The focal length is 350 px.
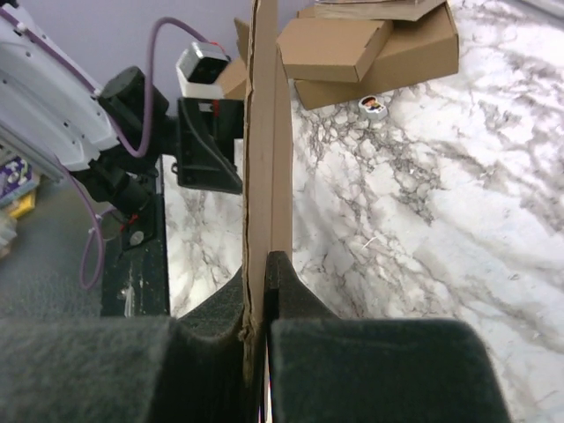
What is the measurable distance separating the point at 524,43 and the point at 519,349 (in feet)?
1.52

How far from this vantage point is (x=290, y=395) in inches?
1.18

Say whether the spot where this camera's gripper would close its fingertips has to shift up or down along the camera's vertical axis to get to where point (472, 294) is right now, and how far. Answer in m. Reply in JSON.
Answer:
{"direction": "down", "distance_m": 0.068}

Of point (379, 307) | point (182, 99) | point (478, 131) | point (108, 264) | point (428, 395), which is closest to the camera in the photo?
point (428, 395)

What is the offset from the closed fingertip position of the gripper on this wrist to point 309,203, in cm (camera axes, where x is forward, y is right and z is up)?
(36.9, 4.6, 3.3)

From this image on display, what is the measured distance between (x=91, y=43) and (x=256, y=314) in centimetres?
83.5

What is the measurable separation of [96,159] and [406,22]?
0.55m

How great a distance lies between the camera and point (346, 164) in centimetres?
53.2

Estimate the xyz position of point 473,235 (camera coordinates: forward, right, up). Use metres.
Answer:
(0.396, 0.219, -0.026)

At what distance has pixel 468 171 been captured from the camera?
445 mm

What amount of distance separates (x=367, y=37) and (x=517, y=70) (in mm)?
225

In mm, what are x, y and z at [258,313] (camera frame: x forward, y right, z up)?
(85, -6, -24)

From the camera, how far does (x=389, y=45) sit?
0.55m

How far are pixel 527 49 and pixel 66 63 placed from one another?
64.9cm

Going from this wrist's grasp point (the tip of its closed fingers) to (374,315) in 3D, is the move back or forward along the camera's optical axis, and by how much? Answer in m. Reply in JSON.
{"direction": "forward", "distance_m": 0.241}

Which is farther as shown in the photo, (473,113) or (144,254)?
(144,254)

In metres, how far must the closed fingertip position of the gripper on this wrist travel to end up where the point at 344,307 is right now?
0.29

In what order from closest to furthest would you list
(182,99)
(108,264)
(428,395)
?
1. (428,395)
2. (182,99)
3. (108,264)

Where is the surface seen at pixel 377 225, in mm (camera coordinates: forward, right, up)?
(453, 123, -16)

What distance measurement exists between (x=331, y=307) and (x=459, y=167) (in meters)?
0.25

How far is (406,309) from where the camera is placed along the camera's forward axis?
1.249 feet

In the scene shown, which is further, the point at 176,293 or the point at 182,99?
the point at 176,293

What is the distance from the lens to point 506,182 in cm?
41.6

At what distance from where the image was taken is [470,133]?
47.5cm

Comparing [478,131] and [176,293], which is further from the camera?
[176,293]

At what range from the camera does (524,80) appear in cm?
48.9

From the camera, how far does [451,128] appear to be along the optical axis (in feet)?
1.61
